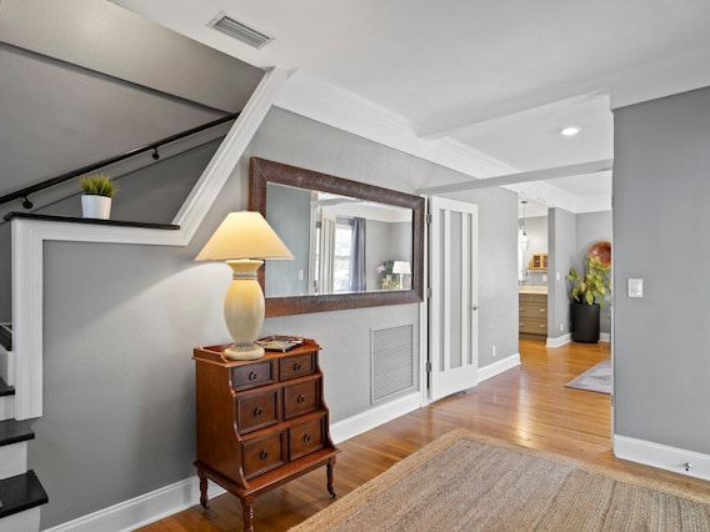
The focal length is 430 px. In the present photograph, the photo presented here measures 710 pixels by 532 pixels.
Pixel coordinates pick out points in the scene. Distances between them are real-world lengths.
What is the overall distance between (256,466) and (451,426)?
6.28 ft

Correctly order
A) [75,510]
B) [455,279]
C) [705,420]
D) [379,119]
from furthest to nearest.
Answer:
[455,279]
[379,119]
[705,420]
[75,510]

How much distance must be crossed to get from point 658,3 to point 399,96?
166 centimetres

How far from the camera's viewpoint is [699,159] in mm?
2631

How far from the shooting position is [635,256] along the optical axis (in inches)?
114

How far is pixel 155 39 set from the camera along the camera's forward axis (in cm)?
312

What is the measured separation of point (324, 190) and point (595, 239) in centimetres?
660

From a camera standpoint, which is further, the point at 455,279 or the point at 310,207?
the point at 455,279

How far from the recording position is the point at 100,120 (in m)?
2.82

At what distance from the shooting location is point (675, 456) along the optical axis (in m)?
2.70

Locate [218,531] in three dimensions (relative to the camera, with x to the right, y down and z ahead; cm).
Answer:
(-69, 134, 219)

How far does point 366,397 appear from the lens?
11.6ft

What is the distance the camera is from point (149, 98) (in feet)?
10.0

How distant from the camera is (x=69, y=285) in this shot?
2.06 m

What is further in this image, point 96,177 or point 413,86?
point 413,86

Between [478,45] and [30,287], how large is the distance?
8.59ft

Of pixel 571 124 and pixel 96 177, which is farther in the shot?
pixel 571 124

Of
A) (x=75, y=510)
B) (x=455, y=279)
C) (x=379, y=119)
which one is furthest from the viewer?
(x=455, y=279)

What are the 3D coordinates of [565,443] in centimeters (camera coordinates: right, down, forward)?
(159, 134, 318)

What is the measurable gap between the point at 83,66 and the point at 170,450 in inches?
94.9

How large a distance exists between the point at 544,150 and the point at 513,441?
122 inches

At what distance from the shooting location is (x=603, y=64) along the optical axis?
2.72 m

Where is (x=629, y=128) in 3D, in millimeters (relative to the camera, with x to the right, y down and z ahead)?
(1893, -953, 2901)
